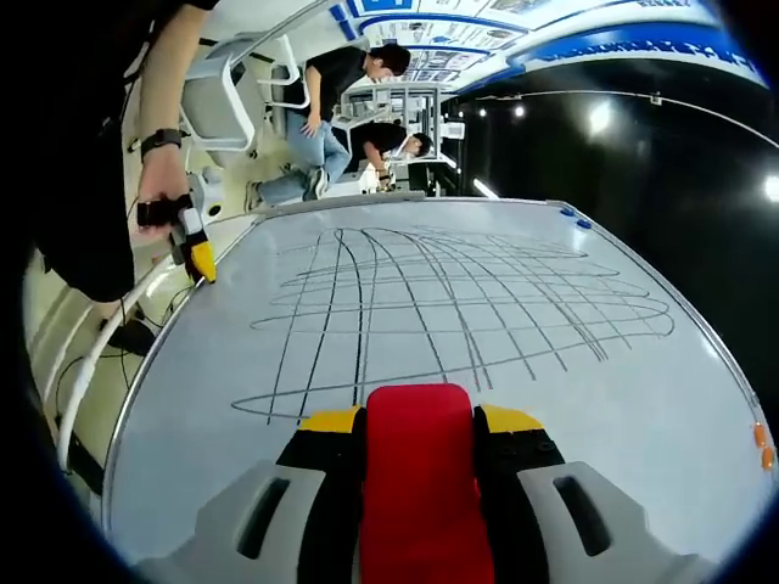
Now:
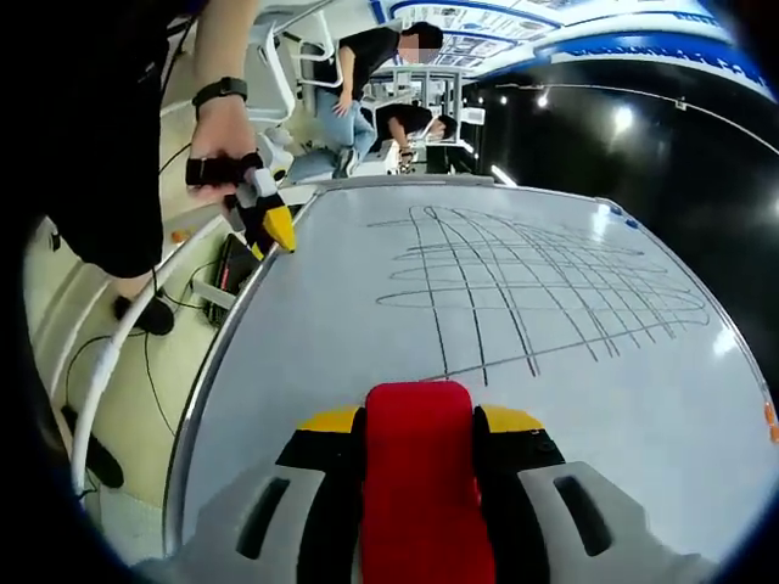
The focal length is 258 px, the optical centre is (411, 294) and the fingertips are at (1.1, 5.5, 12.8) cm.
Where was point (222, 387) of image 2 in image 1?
[148, 406]
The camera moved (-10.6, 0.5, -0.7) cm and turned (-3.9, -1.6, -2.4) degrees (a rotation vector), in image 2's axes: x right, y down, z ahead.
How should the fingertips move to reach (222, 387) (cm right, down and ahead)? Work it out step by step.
Same point in image 1: (148, 406)
Lens distortion: too large to triangulate
Estimated depth: about 13.4 cm
Right of the camera: about -13.2 cm
Down from the camera: about 6.4 cm
Offset = (right, down, depth) - fingertips = (-13.2, 6.4, 13.4) - (1.1, 5.5, 12.8) = (-14.3, 0.9, 0.6) cm
Between the fingers? no
